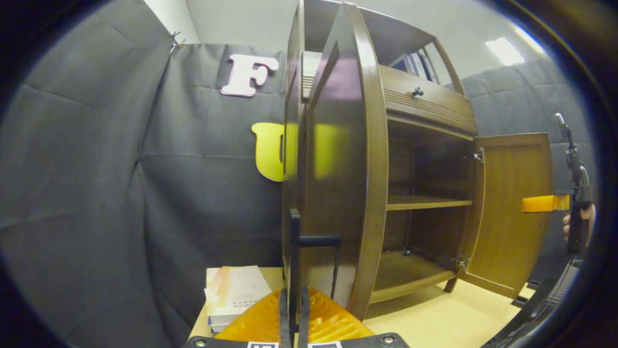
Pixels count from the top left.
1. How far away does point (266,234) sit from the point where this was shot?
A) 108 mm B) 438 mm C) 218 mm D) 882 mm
D
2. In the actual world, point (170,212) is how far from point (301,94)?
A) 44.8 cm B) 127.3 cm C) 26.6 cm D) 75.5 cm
D
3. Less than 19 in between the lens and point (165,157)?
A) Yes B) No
B
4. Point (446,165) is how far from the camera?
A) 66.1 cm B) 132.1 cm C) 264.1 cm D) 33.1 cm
A
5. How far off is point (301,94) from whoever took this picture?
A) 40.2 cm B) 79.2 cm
A
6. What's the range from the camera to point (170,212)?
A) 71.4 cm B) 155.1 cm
A
